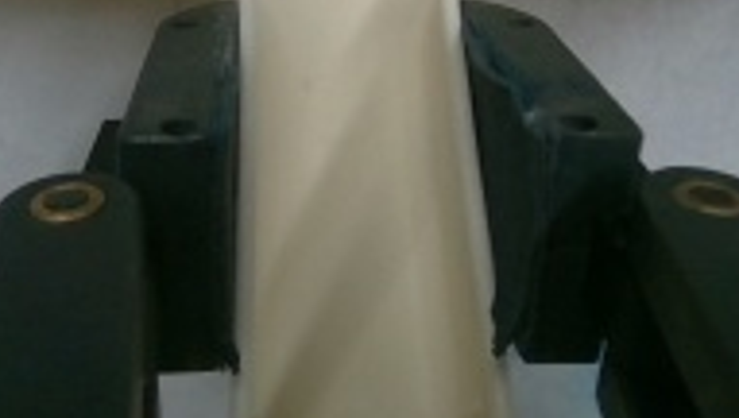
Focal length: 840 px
Seen from the camera, which is farther off, pixel x=582, y=307 or pixel x=102, y=25?
Answer: pixel x=102, y=25
Need depth of pixel x=218, y=67 from the camera.
Answer: 0.08 m
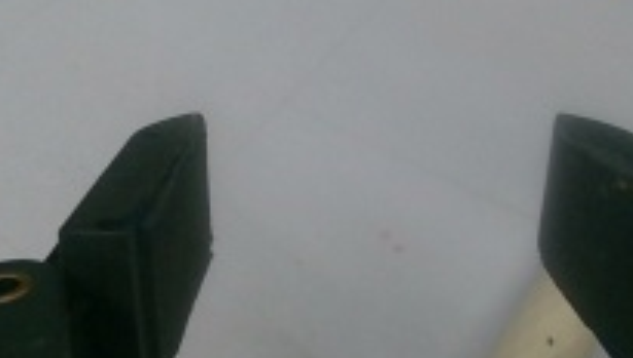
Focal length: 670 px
Seen from the camera, which is farther off, pixel x=480, y=239 or pixel x=625, y=50?
Answer: pixel x=625, y=50
Need depth of pixel x=248, y=257 from the camera.
Answer: 0.21 m
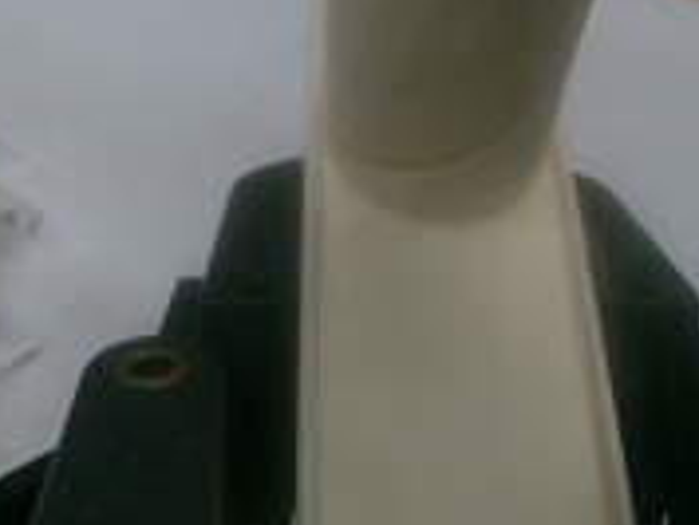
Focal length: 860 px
Seen from the camera, which is farther off, pixel x=37, y=84 or pixel x=365, y=436?
Answer: pixel x=37, y=84
Need depth of pixel x=120, y=475 from the camera.
Answer: 0.06 m
